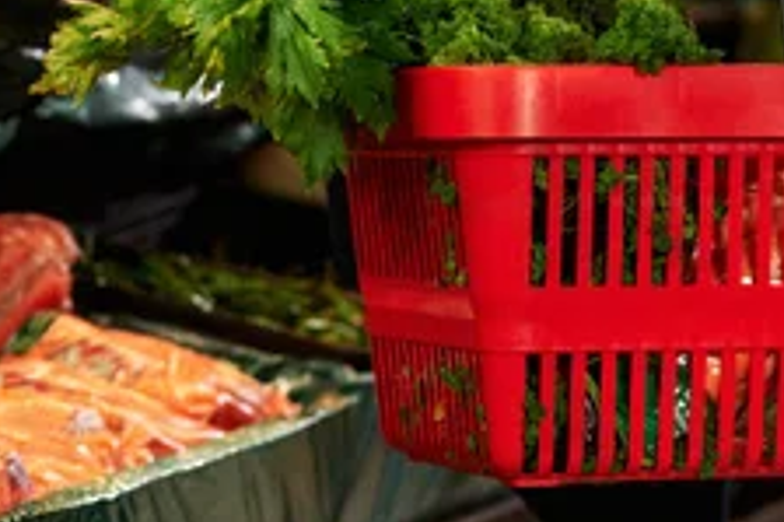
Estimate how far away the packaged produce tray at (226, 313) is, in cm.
313.7
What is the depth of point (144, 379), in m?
2.838
